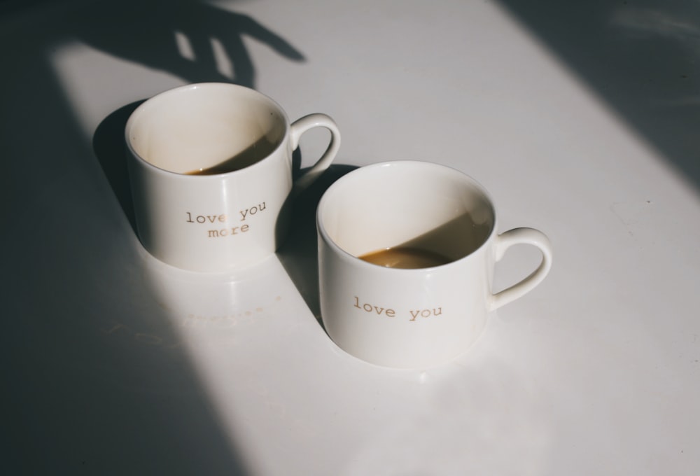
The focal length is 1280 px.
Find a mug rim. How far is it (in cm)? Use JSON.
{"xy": [402, 164], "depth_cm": 69.2}
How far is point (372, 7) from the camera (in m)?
0.96
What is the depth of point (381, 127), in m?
0.84
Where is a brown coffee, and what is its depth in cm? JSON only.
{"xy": [405, 257], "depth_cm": 71.6}
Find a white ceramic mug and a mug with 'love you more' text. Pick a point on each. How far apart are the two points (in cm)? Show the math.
White ceramic mug: pixel (413, 293), depth ≈ 62.1 cm
Mug with 'love you more' text: pixel (215, 173), depth ≈ 77.3 cm
Gap in the image plane ≈ 13.0 cm
Depth gap = 77.3 - 62.1 = 15.2 cm
Straight-line distance = √(gap in the image plane² + depth gap²) = √(13.0² + 15.2²) = 20.0 cm
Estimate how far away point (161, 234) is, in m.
0.71
